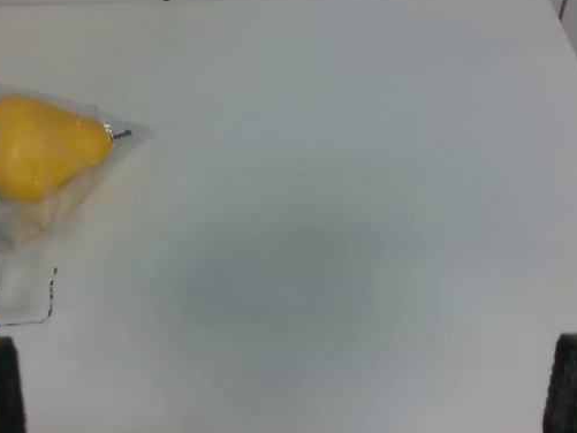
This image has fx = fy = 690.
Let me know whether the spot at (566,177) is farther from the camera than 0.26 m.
yes
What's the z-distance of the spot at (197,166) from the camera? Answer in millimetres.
The camera is 545 mm from the spot at (197,166).
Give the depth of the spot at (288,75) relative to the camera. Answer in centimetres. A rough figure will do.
62 cm.
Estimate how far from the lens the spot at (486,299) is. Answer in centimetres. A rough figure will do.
Estimated at 45 cm.
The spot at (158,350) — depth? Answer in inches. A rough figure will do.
That's 17 in.
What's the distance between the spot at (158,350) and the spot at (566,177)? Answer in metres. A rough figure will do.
Approximately 0.32 m.
